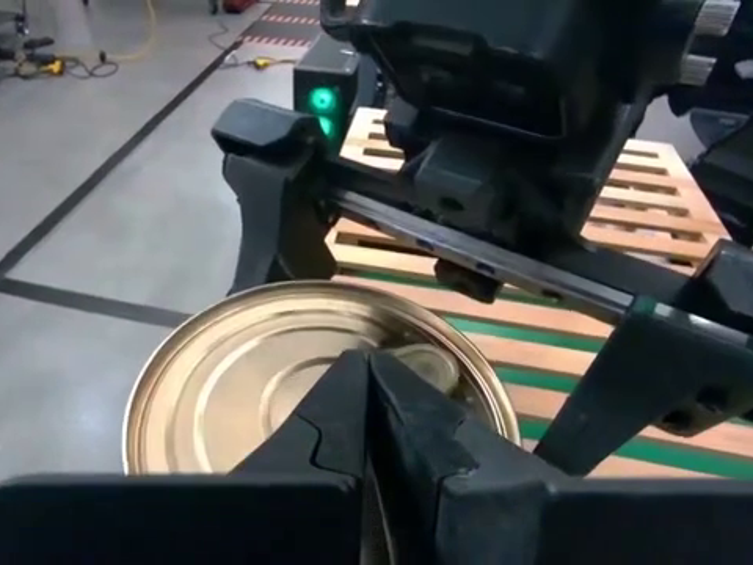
Q: How far would my fingertips travel in a straight line to get to the gold-lidded tin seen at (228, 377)? Give it in cm. Number only.
A: 3.8
